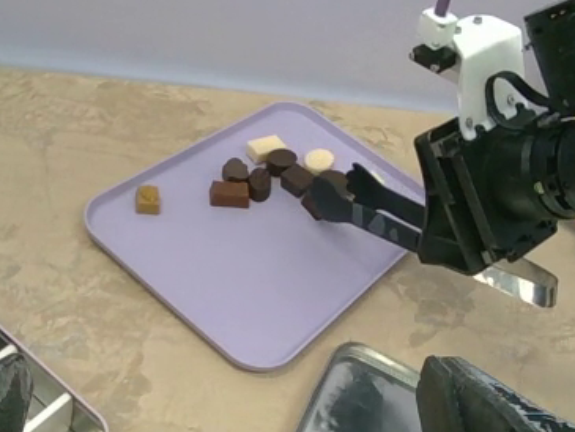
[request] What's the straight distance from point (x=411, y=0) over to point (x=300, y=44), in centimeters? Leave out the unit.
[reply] 12.8
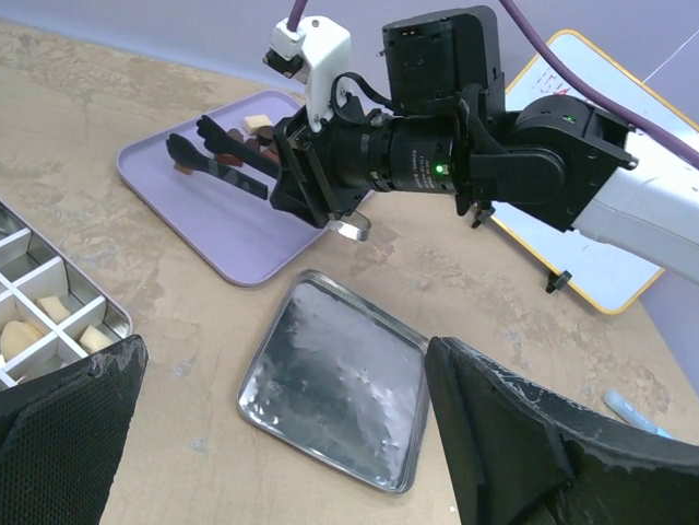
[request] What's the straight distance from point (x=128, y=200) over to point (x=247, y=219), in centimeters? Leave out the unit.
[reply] 13.1
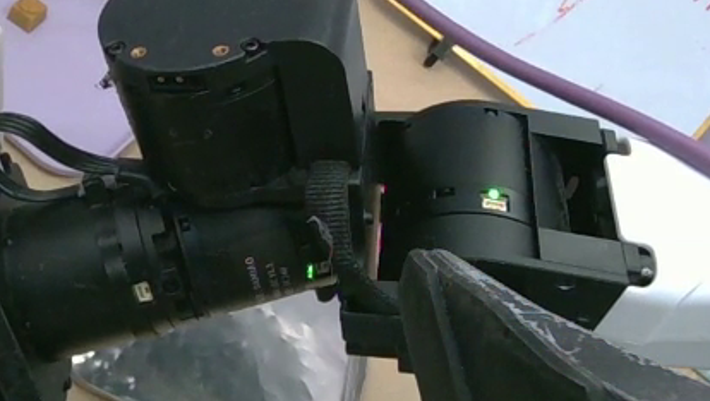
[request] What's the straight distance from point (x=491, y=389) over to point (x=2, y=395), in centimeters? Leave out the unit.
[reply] 17.8
